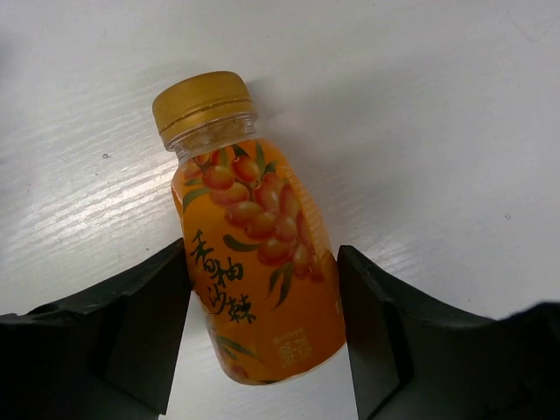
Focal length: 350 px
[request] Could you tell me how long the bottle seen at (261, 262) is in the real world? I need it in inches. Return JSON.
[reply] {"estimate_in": 4.6}
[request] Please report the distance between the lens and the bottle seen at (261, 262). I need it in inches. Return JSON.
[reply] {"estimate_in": 4.7}
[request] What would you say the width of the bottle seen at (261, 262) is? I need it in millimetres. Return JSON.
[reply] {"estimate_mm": 51}
